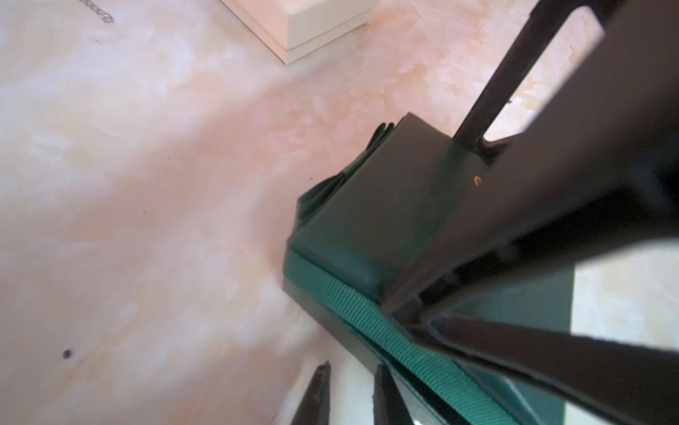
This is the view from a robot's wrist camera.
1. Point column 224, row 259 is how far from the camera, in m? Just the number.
0.126
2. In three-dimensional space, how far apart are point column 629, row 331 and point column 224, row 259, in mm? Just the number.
228
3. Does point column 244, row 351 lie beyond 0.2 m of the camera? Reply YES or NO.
NO.
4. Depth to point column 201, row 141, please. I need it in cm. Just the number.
14.6
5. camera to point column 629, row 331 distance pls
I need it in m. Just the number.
0.154
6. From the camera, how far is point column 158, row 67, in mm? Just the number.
158
